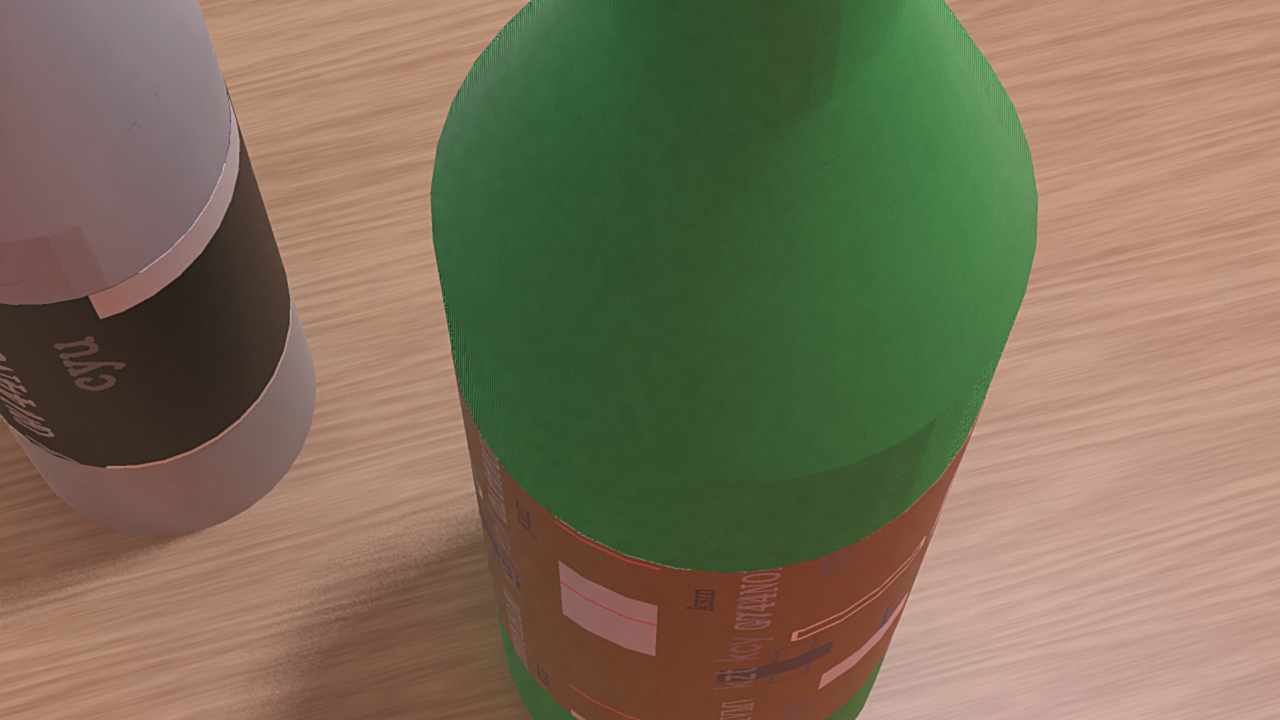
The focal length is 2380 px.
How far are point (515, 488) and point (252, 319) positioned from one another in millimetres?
111

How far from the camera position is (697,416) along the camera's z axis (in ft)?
0.903

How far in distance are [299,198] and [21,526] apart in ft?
0.293

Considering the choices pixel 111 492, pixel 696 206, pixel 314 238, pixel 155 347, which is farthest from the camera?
pixel 314 238

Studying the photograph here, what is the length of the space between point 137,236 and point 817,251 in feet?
0.461

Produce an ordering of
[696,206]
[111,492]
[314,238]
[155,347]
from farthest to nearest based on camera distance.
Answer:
1. [314,238]
2. [111,492]
3. [155,347]
4. [696,206]

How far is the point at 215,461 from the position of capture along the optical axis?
44.8cm

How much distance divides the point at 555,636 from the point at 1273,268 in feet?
0.656

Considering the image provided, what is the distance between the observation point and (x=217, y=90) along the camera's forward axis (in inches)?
14.50

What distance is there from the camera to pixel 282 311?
43.9 centimetres

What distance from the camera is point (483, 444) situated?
32.5cm

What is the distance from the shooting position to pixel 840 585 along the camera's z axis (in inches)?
13.19

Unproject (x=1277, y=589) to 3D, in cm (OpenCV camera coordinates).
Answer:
(12.7, 4.6, 47.2)

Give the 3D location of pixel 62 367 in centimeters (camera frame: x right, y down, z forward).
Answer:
(-9.5, 0.1, 39.2)

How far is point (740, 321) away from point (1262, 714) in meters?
0.238

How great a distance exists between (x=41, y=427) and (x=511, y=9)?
15.3 cm

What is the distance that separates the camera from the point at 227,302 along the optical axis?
1.322ft

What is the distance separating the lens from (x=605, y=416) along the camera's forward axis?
28.0cm

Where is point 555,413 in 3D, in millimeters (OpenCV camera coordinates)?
(-10, 6, 284)

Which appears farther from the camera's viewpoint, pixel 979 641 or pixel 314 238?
pixel 314 238

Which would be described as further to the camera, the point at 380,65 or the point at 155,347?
the point at 380,65

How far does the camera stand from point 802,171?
0.820 feet

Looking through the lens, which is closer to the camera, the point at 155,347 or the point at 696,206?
the point at 696,206
